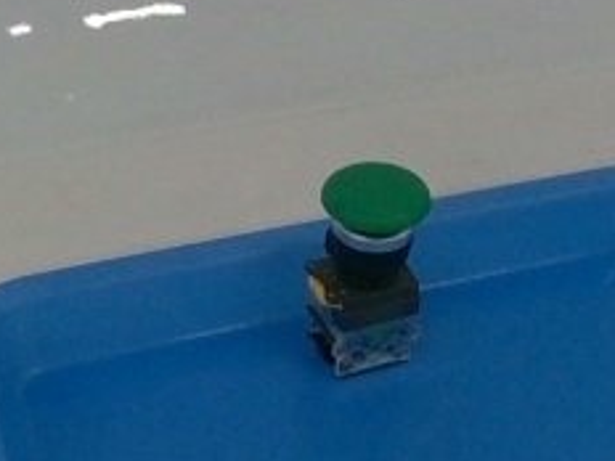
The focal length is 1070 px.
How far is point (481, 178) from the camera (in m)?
0.519
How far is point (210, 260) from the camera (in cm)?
42.0
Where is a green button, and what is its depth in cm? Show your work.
Location: (375, 200)
Edges: (322, 200), (430, 200)
Size in the image = 430 - 322 = 108 px
Actual size: about 3.8 cm
Depth = focal length * actual size / size in the image = 1070 * 3.8 / 108 = 37.6 cm
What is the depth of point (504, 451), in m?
0.389
